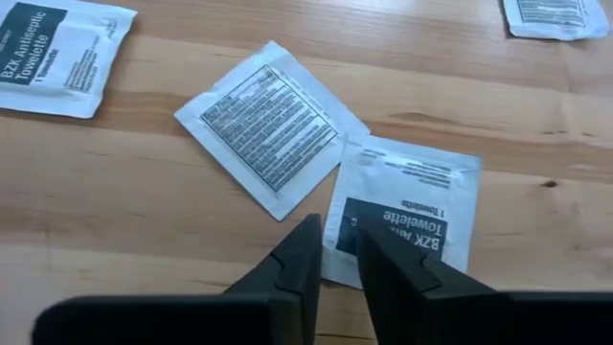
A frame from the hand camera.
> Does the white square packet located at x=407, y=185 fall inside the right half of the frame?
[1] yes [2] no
1
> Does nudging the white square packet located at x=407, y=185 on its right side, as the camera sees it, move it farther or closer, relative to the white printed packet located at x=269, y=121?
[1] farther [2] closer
2
